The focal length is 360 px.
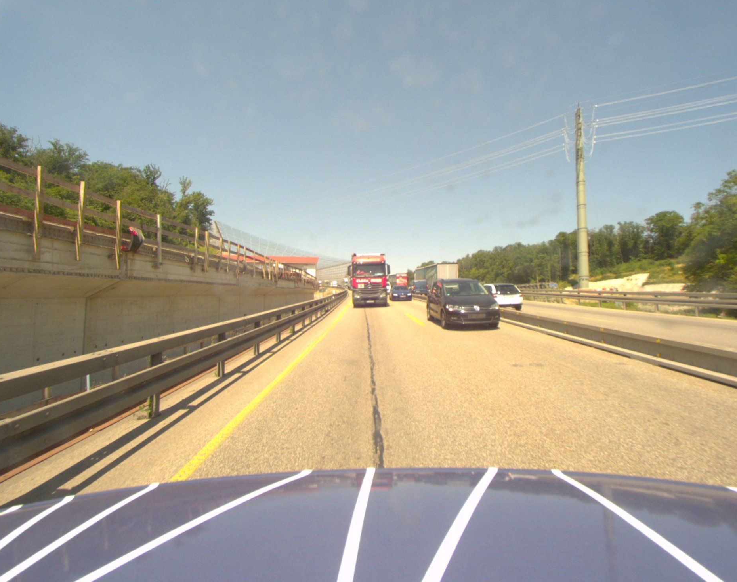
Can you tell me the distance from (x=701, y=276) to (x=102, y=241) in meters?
83.0

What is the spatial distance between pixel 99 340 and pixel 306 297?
48947mm

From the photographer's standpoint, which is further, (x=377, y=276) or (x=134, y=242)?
(x=377, y=276)

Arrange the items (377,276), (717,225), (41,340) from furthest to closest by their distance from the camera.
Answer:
(717,225) > (377,276) > (41,340)

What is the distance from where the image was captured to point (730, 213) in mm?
54993

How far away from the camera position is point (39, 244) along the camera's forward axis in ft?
26.0

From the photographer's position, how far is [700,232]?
6176 centimetres

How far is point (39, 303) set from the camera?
9.09 m

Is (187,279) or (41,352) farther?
(187,279)

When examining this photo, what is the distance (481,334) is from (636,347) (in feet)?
15.9

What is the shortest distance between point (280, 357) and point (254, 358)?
1.94 feet

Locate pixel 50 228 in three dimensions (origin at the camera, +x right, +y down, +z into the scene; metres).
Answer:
(-7.15, -1.40, 8.15)

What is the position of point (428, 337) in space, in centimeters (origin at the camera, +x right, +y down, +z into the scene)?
(182, 142, 1102)

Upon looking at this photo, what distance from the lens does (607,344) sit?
294 inches

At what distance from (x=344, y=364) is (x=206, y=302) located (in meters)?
13.7

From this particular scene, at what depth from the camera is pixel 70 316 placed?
33.2ft

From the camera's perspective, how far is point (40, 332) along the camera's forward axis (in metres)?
9.20

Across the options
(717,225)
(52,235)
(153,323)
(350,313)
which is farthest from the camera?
(717,225)

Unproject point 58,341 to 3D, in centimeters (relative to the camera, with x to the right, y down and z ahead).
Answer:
(-830, 135, 974)

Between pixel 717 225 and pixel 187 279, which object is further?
pixel 717 225

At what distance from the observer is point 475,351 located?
8704mm

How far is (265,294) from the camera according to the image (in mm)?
30168

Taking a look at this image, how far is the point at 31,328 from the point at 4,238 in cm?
282
